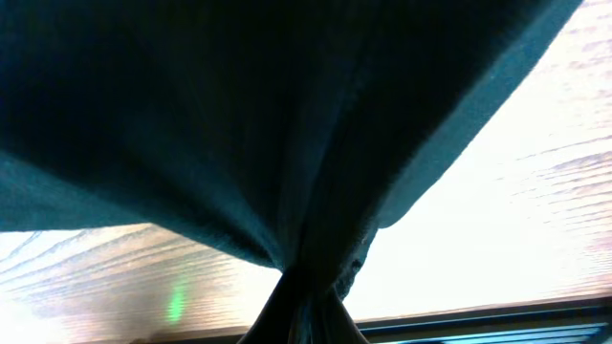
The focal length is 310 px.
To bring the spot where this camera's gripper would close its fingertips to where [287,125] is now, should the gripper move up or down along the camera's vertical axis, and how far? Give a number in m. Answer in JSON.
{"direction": "up", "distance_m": 0.053}

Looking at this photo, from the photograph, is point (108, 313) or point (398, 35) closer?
point (398, 35)

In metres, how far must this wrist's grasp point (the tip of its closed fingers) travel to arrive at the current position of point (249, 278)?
0.14

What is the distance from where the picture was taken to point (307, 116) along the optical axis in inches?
4.80

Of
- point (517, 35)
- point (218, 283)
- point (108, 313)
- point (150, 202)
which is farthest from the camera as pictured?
point (108, 313)

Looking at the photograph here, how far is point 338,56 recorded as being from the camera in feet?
0.35

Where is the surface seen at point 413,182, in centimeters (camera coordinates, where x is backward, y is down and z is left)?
(-14.7, 0.5, -5.0)

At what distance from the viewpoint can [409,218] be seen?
0.17 meters

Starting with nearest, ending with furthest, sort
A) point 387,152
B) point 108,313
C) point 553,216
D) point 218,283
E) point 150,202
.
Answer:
point 387,152, point 150,202, point 553,216, point 218,283, point 108,313

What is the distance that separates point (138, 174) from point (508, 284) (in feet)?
0.89

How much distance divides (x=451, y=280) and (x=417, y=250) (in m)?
0.06

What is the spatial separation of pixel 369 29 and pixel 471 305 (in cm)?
26.0

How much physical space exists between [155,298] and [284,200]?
0.574 ft

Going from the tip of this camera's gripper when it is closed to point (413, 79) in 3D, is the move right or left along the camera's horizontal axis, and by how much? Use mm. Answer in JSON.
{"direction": "right", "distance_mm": 40}

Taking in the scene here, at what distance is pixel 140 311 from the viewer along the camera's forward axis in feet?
0.87

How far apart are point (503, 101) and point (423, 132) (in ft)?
0.11

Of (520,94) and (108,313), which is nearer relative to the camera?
(520,94)

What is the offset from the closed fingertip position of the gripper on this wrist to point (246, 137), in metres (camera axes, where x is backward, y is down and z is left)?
(-0.037, -0.049, 0.025)

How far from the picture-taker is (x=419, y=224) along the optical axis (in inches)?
7.10

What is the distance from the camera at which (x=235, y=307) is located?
261 mm

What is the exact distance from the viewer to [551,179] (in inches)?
6.17

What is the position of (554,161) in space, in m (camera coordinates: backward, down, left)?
(-0.148, -0.006, -0.119)

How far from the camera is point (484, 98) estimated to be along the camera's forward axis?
0.12m

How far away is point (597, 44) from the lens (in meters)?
0.11

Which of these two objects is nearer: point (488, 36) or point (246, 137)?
point (488, 36)

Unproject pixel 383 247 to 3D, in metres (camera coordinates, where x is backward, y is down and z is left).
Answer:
(-0.198, 0.048, -0.049)

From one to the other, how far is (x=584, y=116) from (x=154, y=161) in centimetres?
19.0
